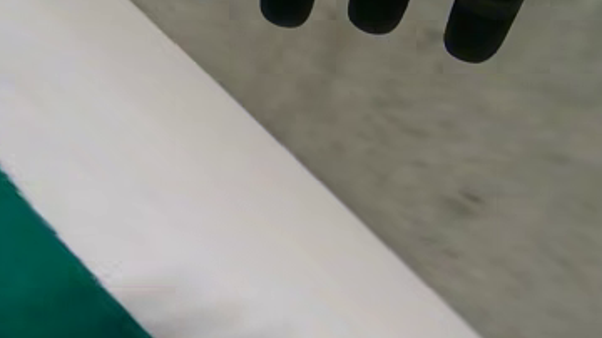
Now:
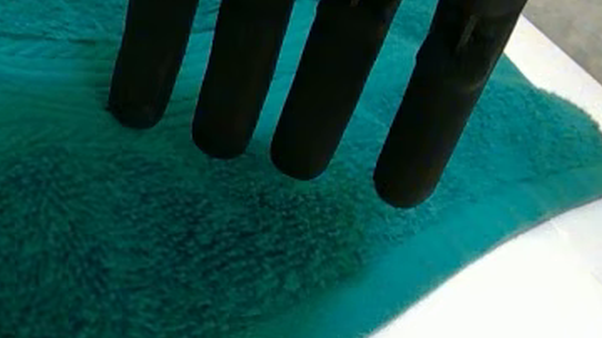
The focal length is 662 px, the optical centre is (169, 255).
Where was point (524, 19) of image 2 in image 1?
[433, 300]
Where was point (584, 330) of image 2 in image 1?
out of view
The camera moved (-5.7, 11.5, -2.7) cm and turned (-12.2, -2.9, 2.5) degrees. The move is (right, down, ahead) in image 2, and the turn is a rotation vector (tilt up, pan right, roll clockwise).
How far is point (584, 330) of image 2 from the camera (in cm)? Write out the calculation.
Match in image 1: out of view, so can't triangulate
Estimated depth: about 21.0 cm
